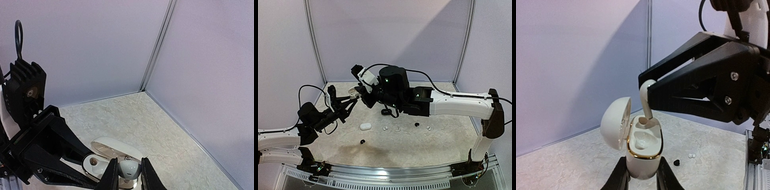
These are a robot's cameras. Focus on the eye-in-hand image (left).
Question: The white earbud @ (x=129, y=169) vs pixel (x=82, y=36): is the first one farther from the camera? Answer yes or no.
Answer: no

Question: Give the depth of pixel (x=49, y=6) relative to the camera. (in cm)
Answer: 32.6 cm

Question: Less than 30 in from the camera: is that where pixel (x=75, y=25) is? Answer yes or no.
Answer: yes

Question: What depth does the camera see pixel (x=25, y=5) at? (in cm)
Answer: 27.4 cm

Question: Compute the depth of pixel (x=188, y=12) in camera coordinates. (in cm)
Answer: 52.2 cm

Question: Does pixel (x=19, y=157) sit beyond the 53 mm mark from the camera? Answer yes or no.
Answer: yes

